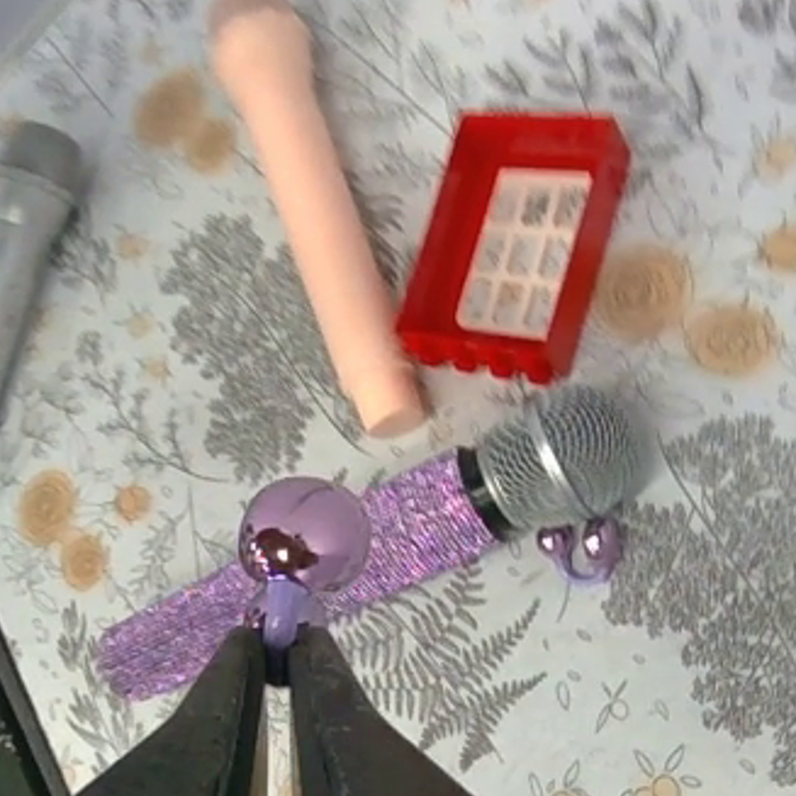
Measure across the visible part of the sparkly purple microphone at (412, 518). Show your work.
Physical span ≈ 23.4 cm
Endpoints: (112, 626), (642, 437)
Apparent span = sqrt((642 - 112)^2 + (626 - 437)^2) = 563 px
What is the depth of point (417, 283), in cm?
42.5
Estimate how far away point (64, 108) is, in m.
0.60
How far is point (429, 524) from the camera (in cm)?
38.9
